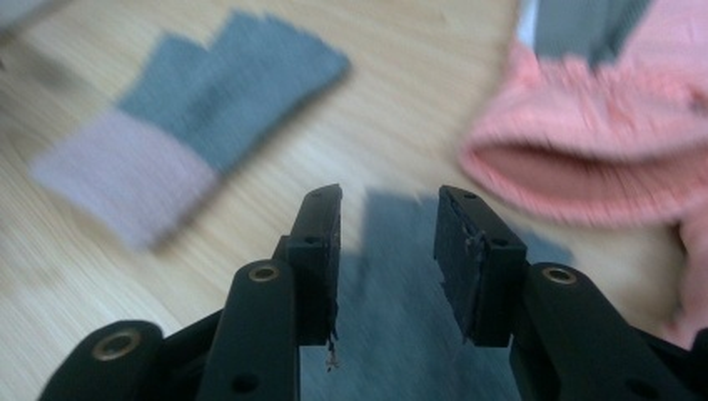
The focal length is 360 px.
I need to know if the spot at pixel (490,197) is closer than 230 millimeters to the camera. Yes
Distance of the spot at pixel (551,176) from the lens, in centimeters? About 16.2 centimeters
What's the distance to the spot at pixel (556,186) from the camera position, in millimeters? About 164 millimeters
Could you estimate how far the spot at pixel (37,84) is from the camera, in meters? About 0.227 meters
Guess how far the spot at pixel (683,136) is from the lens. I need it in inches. About 5.2 inches
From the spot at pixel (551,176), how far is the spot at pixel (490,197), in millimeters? About 29 millimeters
